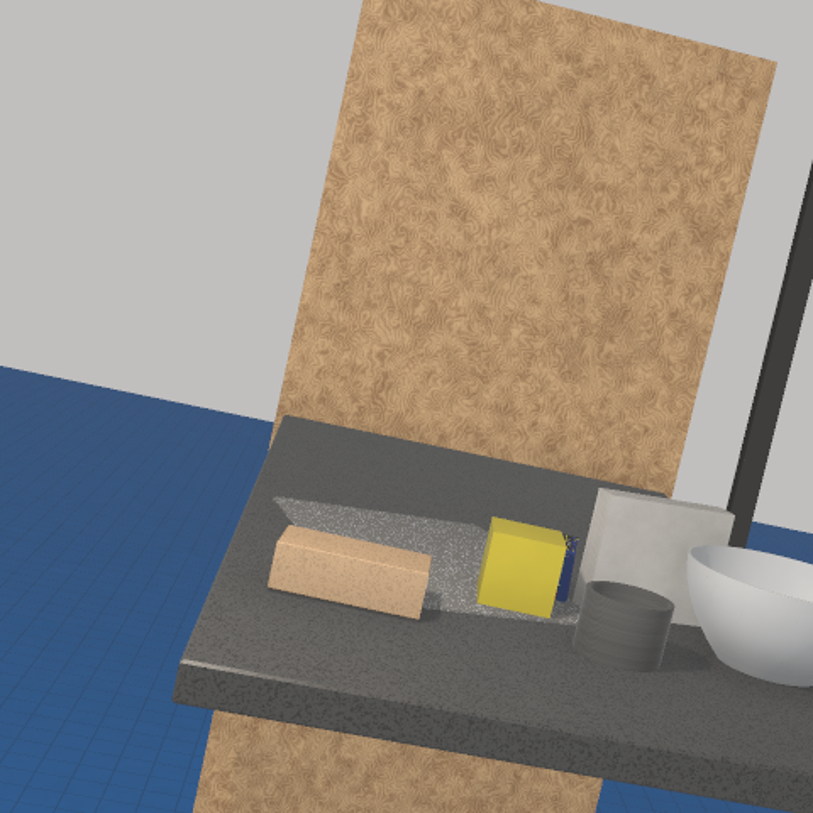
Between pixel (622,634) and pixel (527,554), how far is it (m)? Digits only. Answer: 0.120
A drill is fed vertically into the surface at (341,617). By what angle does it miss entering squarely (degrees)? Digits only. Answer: 0
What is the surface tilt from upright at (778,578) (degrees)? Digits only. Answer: 16
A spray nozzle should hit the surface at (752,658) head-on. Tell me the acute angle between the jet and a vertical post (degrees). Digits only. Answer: 51
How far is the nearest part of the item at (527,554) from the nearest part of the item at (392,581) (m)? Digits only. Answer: 0.049
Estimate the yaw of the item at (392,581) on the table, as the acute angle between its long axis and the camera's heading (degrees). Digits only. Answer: 88
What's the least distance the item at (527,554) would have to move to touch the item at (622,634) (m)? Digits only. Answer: 0.042
